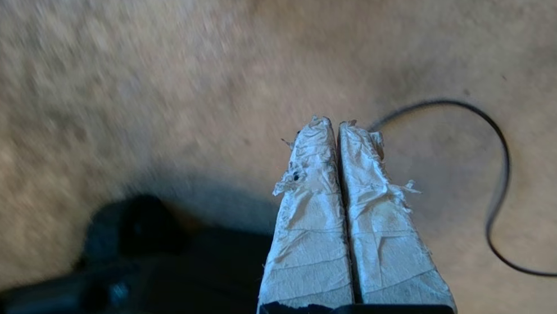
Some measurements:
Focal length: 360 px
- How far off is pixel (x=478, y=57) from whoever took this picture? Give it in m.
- 0.426 m
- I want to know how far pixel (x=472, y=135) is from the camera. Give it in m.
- 0.478 m
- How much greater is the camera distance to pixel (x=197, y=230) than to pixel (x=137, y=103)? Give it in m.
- 0.111 m
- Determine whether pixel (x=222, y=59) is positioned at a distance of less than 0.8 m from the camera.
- yep
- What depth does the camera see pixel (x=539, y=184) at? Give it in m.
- 0.518 m
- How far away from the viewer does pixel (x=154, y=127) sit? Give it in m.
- 0.516 m
